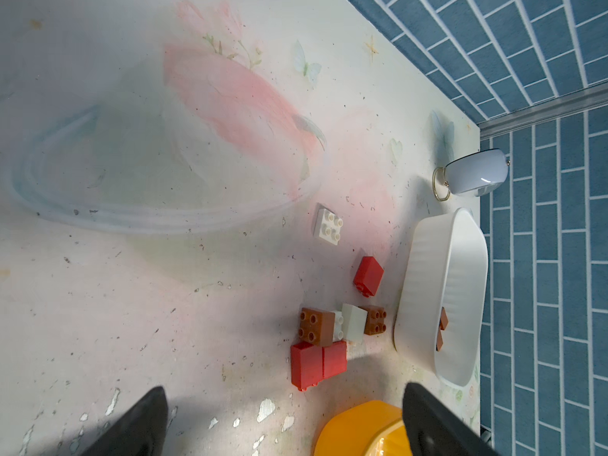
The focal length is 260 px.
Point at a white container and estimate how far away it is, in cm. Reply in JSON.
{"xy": [447, 264], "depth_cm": 36.0}
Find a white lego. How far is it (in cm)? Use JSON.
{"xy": [354, 315], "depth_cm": 31.7}
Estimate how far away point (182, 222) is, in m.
0.211
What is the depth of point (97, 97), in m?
0.178
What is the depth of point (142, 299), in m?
0.193
